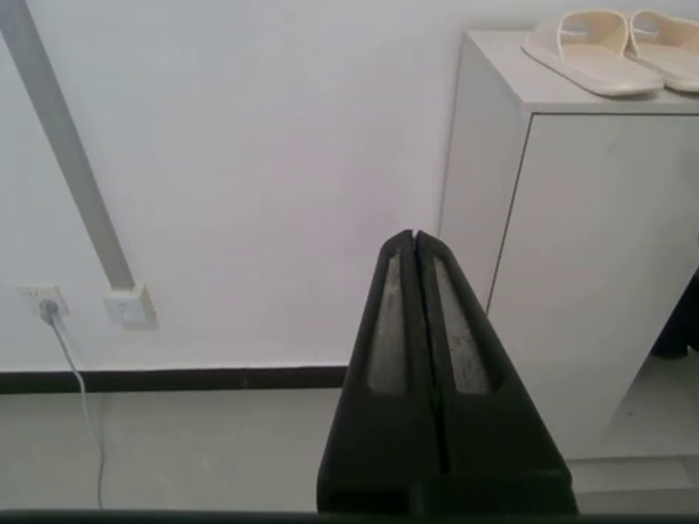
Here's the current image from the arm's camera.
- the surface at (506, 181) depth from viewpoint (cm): 49.5
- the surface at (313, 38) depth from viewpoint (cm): 67.0
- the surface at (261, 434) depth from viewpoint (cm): 104.8
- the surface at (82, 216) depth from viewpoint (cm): 81.6
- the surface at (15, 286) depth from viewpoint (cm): 94.6
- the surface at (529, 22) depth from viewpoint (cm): 65.4
